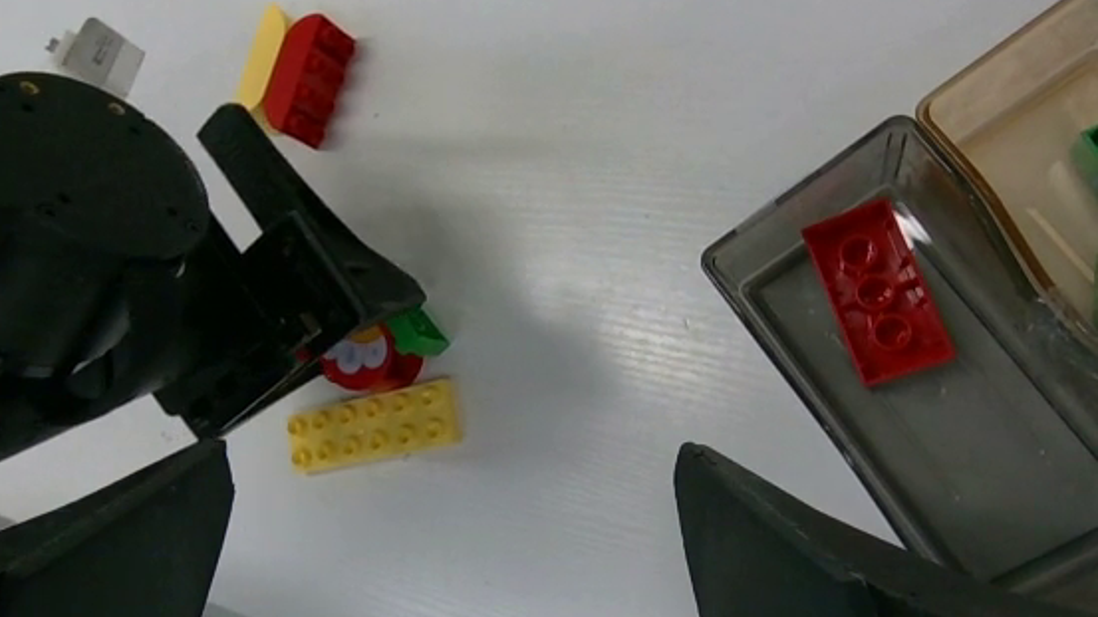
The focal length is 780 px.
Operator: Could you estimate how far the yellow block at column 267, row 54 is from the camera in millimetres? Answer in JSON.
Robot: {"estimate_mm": 407}
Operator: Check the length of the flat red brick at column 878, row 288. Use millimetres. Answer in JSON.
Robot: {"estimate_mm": 64}
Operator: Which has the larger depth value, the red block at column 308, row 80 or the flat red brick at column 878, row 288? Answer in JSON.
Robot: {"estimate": "red block"}
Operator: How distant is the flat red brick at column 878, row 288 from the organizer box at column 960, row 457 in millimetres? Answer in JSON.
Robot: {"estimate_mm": 71}
